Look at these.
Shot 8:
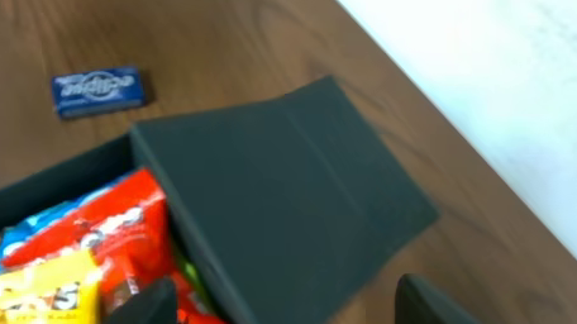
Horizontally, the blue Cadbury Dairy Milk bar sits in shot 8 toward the left.
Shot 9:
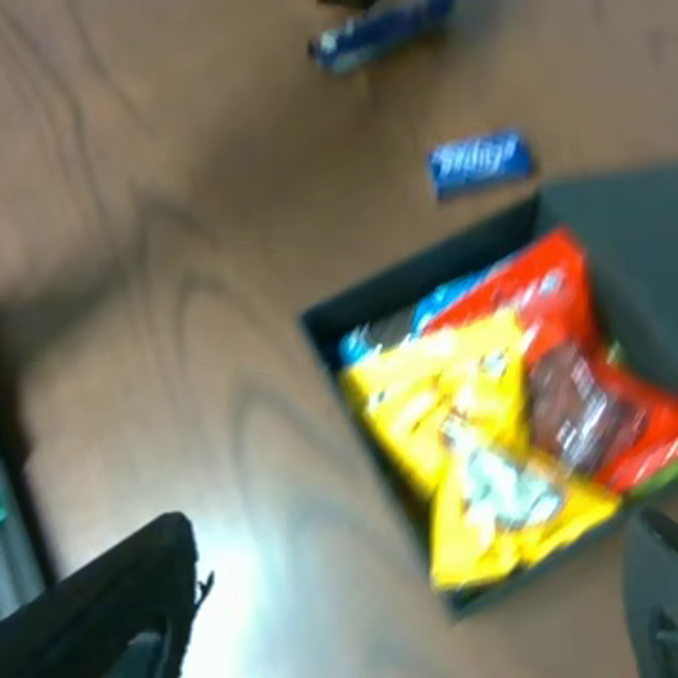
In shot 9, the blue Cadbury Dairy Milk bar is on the right.
